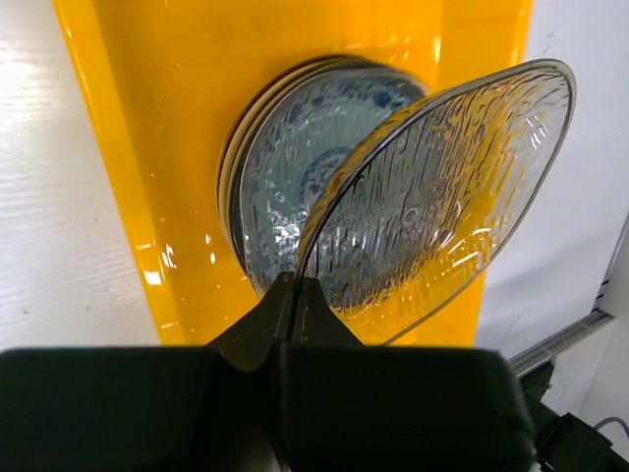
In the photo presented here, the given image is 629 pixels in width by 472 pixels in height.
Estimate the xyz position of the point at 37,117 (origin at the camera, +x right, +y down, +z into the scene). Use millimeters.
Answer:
(-131, -58, 180)

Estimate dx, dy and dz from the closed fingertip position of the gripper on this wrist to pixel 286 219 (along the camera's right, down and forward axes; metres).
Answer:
(-0.010, -0.028, 0.072)

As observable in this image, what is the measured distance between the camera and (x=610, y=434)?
768mm

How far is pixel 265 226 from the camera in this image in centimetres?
21.2

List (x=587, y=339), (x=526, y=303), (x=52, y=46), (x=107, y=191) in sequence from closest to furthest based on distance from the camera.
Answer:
(x=52, y=46) < (x=107, y=191) < (x=526, y=303) < (x=587, y=339)

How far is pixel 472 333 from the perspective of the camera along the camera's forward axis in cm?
33.9

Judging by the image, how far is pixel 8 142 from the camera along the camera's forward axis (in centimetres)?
17.8

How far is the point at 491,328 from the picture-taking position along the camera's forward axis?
489 mm

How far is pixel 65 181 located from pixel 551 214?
0.48 meters

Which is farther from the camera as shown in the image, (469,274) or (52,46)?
(469,274)

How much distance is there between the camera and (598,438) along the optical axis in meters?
0.49

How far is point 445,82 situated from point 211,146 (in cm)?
17.5

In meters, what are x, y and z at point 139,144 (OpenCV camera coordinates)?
(-0.092, -0.050, 0.201)

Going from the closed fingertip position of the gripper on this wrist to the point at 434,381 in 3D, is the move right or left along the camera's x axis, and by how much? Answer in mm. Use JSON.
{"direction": "right", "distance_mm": 16}

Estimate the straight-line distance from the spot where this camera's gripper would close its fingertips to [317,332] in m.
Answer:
0.06

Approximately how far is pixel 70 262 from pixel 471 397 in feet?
0.76

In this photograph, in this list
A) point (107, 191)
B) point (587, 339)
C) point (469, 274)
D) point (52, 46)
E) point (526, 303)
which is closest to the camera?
point (52, 46)

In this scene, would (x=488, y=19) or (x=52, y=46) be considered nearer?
(x=52, y=46)

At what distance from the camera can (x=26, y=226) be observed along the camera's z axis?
0.19 metres

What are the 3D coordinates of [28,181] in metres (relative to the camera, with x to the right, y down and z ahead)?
(-0.141, -0.029, 0.188)

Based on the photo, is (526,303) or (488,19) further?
(526,303)

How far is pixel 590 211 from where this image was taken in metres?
0.50

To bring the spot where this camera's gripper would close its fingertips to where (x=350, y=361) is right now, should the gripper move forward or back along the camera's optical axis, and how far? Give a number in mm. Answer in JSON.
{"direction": "back", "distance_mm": 116}

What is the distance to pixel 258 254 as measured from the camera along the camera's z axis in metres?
0.21

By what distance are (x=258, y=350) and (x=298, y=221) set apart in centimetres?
15.3
